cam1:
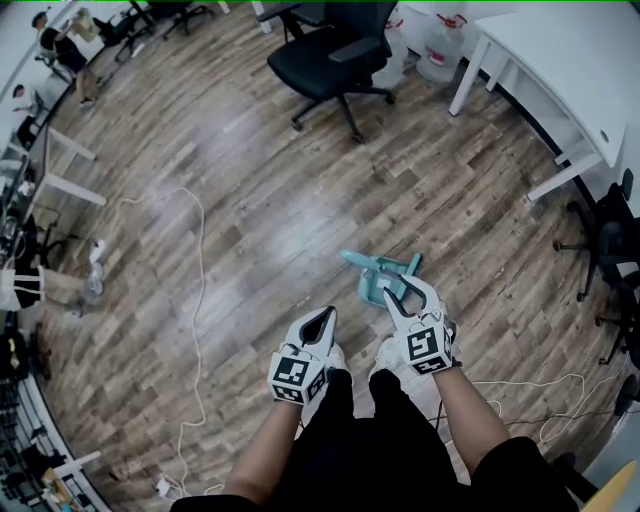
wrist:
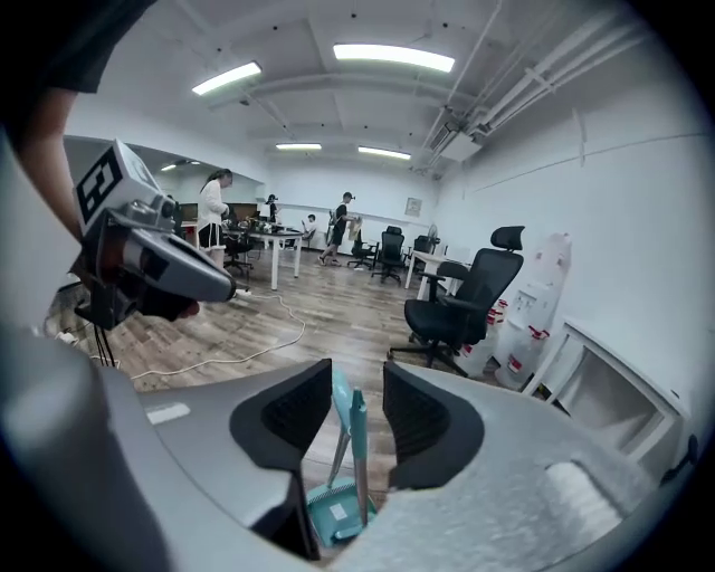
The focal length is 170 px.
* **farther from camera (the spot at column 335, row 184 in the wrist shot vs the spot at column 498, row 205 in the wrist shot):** the spot at column 335, row 184 in the wrist shot
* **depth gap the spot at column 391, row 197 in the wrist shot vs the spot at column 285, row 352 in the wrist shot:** 3.52 metres
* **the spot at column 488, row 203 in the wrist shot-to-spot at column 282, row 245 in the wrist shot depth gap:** 2.94 metres
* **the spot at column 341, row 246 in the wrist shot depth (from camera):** 5.29 metres
